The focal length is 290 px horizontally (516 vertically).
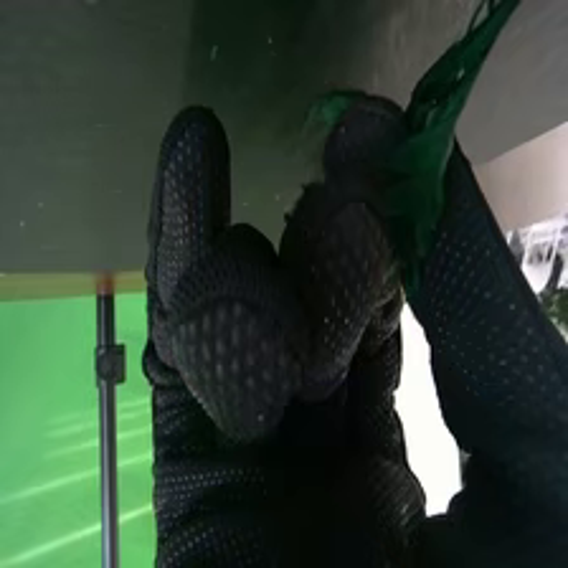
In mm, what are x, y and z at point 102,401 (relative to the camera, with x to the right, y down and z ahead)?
(-250, 91, 385)

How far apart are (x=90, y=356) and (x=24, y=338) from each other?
18.7cm

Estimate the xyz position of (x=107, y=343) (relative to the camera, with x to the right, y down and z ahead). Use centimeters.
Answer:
(-24.6, 4.8, 39.2)

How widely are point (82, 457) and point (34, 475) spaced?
0.417ft

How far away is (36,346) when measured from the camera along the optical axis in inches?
37.89

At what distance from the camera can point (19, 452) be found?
0.916 meters

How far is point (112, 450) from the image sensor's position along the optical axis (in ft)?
1.284

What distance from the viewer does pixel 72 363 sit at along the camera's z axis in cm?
101.1

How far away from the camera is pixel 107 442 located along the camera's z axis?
0.387 metres

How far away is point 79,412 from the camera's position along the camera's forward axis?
3.321ft

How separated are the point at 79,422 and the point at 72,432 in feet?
0.089

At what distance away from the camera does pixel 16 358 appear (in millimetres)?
932

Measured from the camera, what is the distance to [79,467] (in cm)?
99.8

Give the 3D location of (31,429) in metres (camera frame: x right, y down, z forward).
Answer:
(-0.841, 0.274, 0.937)

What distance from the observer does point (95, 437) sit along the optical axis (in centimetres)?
103.1

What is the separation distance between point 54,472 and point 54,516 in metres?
0.078
